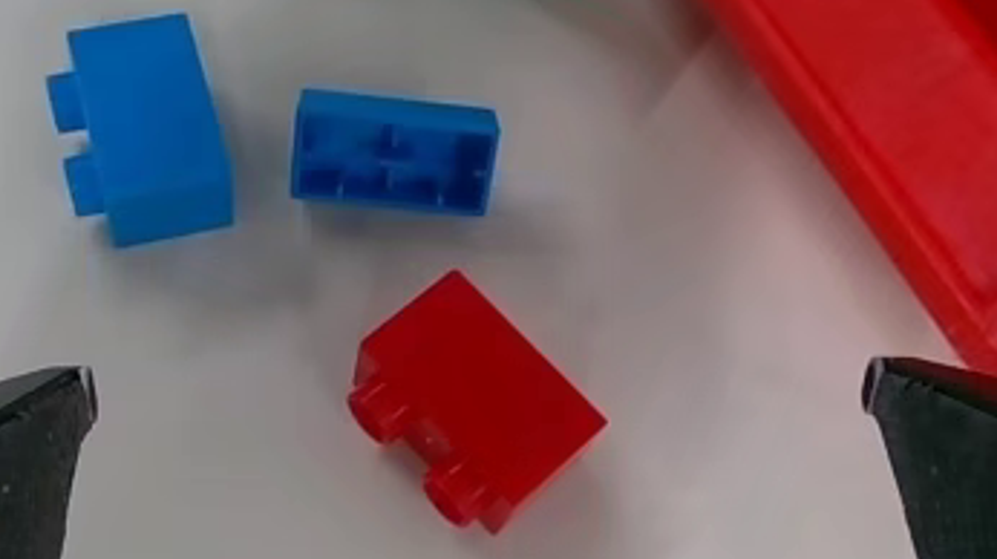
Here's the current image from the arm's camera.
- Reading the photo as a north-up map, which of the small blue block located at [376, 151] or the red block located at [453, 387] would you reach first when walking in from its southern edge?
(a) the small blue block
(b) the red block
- (b) the red block
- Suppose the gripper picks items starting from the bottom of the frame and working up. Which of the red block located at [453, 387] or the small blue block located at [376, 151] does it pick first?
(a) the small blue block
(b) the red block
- (b) the red block
